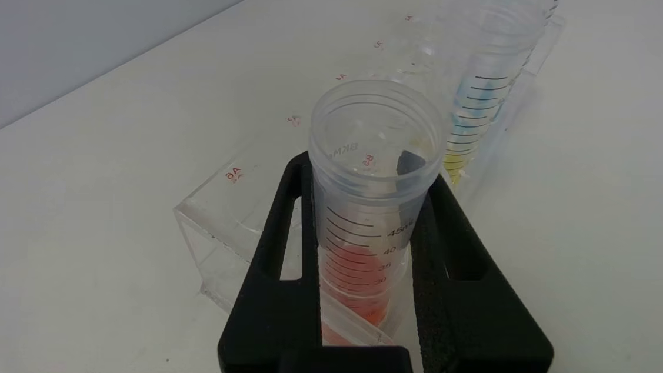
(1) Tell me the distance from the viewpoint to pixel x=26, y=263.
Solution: Close to 7.4 inches.
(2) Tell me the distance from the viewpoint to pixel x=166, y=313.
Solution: Close to 7.1 inches.
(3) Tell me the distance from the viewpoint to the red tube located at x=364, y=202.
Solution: Close to 3.8 inches.
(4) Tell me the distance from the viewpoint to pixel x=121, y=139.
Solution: Close to 9.6 inches.
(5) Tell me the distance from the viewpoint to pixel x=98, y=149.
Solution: Close to 9.3 inches.
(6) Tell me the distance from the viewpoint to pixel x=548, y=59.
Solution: Close to 13.8 inches.
